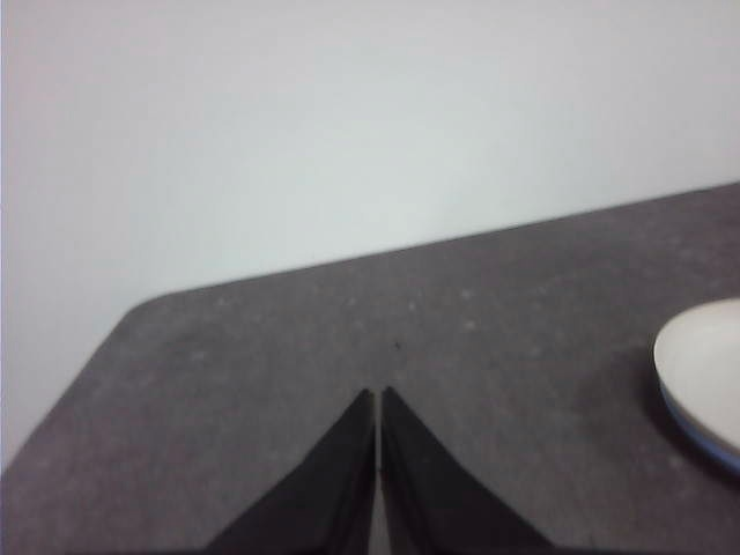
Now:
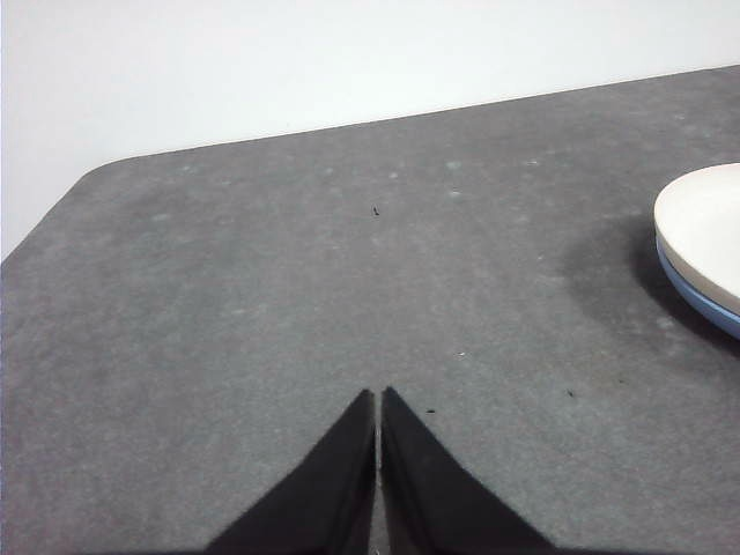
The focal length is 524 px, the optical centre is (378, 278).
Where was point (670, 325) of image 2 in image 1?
[680, 465]
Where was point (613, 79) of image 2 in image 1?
[611, 202]
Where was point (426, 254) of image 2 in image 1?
[446, 390]
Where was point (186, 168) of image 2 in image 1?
[221, 302]
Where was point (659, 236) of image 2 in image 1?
[660, 378]
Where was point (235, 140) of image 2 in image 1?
[265, 273]
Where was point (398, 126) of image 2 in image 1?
[414, 255]
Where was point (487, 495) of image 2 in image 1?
on the gripper
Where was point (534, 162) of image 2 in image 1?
[542, 291]
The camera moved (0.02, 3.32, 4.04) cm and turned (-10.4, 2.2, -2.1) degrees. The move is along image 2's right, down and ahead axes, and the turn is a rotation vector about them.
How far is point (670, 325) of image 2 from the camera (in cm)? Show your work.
Same point in image 1: (680, 465)
Lens distortion: small
Without the rotation = (680, 465) rotated by (10.4, -2.2, 2.1) degrees = (636, 370)
Shift in y = 370 - 325 = 45 px
Pixels from centre = 370 - 278 = 92 px
Depth = (focal length * move down - pixels from centre * move ahead) / shift = (524 * 3.32 - 92 * 4.04) / 45 = (1739.68 - 371.68) / 45 = 1368 / 45 = 30.4 cm
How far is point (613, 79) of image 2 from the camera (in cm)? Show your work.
Same point in image 1: (611, 202)
Lens distortion: small
Without the rotation = (611, 202) rotated by (10.4, -2.2, 2.1) degrees = (601, 112)
Shift in y = 112 - 79 = 33 px
Pixels from centre = 112 - 278 = -166 px
Depth = (focal length * move down - pixels from centre * move ahead) / shift = (524 * 3.32 - (-166) * 4.04) / 33 = (1739.68 - (-670.64)) / 33 = 2410.32 / 33 = 73.0 cm
